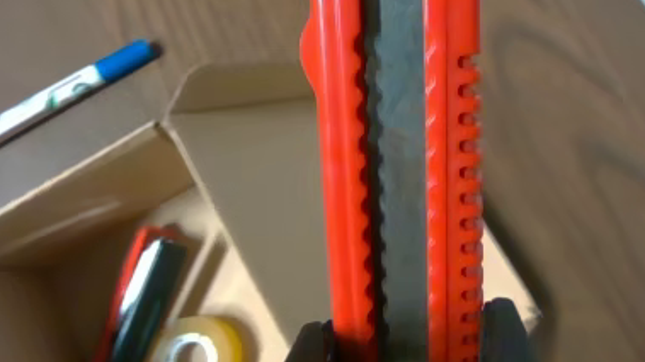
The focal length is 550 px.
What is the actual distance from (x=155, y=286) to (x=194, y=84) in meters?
0.14

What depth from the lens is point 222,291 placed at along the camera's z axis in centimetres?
37.8

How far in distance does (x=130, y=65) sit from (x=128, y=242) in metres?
0.13

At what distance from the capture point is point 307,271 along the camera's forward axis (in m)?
0.30

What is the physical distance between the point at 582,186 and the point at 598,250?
4.5 centimetres

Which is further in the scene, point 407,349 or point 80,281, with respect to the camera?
point 80,281

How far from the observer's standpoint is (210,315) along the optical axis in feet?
1.23

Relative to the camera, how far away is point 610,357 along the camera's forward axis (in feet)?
1.10

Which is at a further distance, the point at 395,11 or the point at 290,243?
the point at 290,243

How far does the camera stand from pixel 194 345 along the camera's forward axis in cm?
36.5

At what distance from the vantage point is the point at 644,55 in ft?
1.22

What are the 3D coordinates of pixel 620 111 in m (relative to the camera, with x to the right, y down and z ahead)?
(0.212, -0.050, 0.367)

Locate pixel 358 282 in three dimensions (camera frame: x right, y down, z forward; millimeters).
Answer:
(5, 14, 79)

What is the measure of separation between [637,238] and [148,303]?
32.2 centimetres

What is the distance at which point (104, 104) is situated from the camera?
16.52 inches

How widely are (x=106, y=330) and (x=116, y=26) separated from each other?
220 millimetres

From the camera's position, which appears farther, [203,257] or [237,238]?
[203,257]

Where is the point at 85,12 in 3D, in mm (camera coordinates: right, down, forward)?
(-176, -128, 438)

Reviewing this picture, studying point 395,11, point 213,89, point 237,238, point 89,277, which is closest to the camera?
point 395,11

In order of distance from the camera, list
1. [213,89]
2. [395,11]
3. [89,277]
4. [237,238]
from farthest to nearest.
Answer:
[89,277] > [213,89] > [237,238] > [395,11]

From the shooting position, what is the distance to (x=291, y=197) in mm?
317

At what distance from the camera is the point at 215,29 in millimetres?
422

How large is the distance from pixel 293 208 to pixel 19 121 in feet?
0.73
